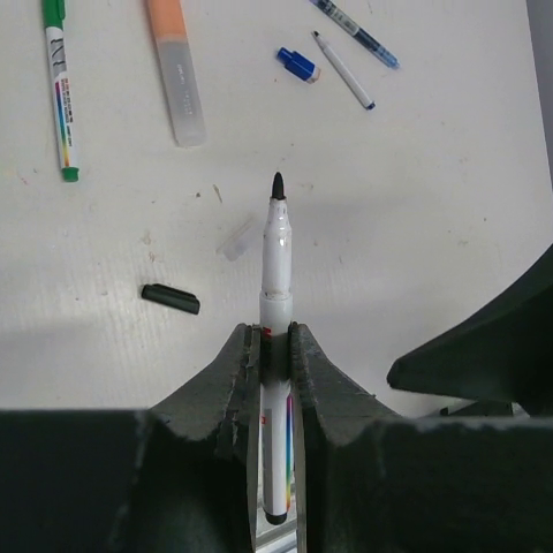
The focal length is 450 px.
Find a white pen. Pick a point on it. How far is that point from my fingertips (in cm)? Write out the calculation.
Where the fingertips would meet: at (277, 335), depth ≈ 14.9 cm
White pen: at (336, 62), depth ≈ 41.4 cm
Forward = object depth - fingertip depth = 41.4 - 14.9 = 26.5 cm
Right of the fingertips ≈ 5.5 cm
Down from the fingertips ≈ -21.9 cm
Distance = √(forward² + right² + down²) = √(26.5² + 5.5² + (-21.9)²) = 34.8 cm
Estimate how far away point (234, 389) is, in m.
0.091
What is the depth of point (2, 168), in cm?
27.9
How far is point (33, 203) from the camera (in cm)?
28.7
